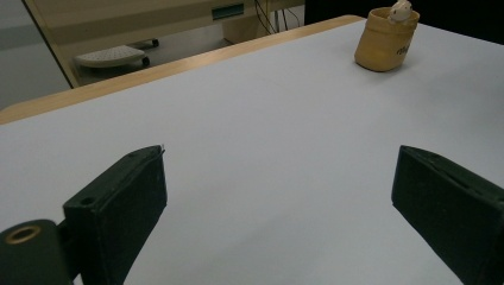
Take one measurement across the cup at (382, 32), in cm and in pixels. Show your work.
Real size ~ 6.9 cm
Edges: (365, 27), (409, 42)
Size in pixels = sqrt((409 - 365)**2 + (42 - 27)**2) = 46 px
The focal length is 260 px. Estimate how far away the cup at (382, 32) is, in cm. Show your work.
Distance from the camera = focal length * real size / size in pixels = 260 * 6.9 / 46 = 39.0 cm
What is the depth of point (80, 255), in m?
0.06
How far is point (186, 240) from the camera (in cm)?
20.3
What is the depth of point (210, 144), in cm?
28.9
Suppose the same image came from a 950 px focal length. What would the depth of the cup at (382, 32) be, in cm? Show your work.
Distance from the camera = focal length * real size / size in pixels = 950 * 6.9 / 46 = 142.5 cm
